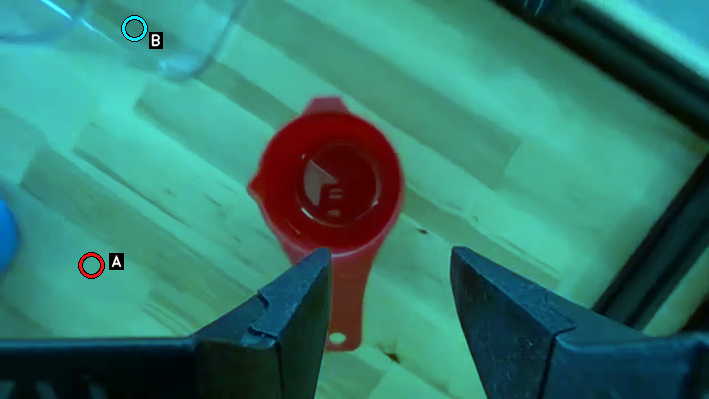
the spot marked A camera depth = 25.5 cm
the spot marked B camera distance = 23.8 cm
